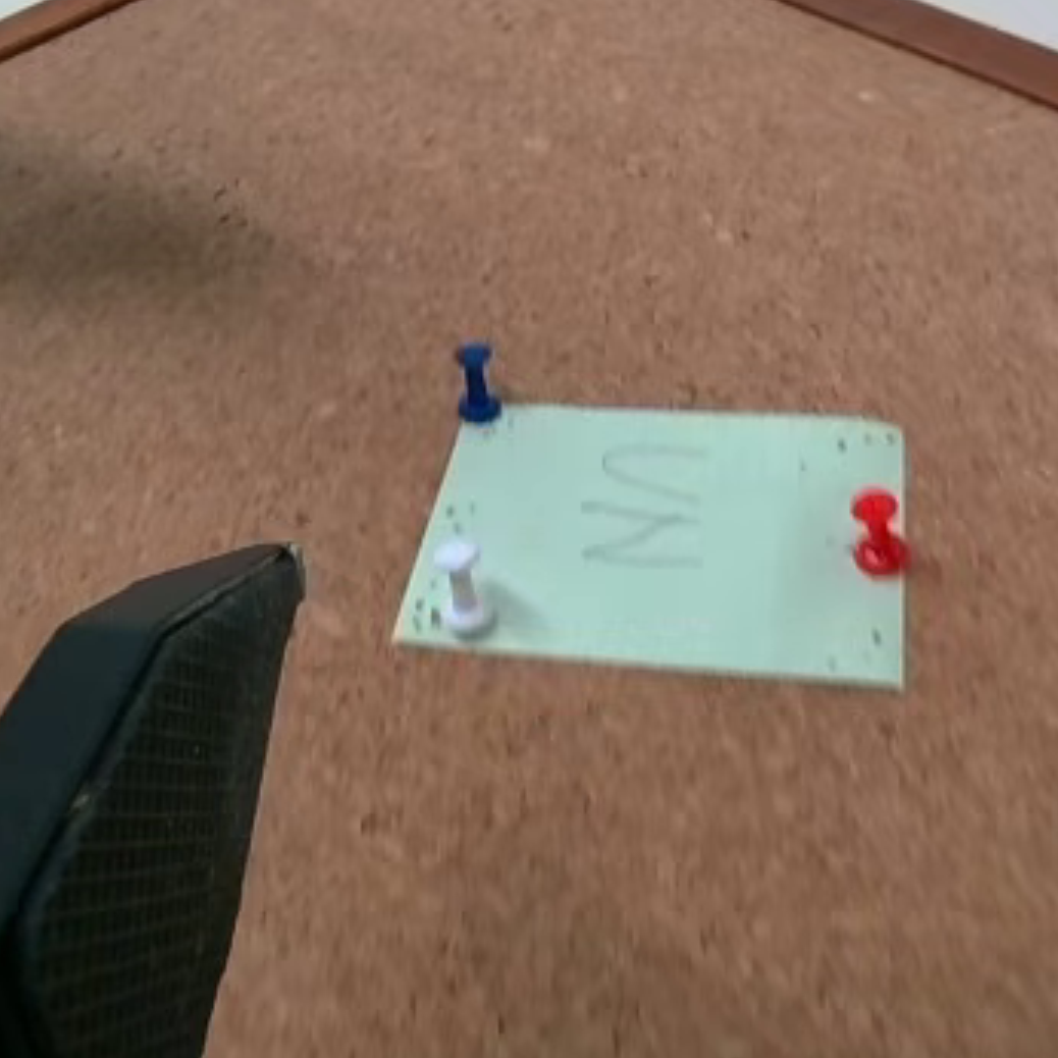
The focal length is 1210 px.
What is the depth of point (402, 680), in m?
0.176
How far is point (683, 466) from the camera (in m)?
0.199
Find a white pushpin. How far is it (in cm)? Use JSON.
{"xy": [466, 616], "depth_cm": 17.9}
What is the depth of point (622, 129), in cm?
26.7
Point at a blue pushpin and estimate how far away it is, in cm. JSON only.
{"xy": [478, 408], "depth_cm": 20.9}
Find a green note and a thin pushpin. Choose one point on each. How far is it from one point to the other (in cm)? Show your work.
Green note: pixel (662, 539), depth: about 18.9 cm
Thin pushpin: pixel (882, 554), depth: about 18.2 cm
Gap in the image plane: about 3.3 cm
Depth gap = 18.9 - 18.2 = 0.7 cm
Total distance = sqrt(gap in the image plane^2 + depth gap^2) = sqrt(3.3^2 + 0.7^2) = 3.4 cm
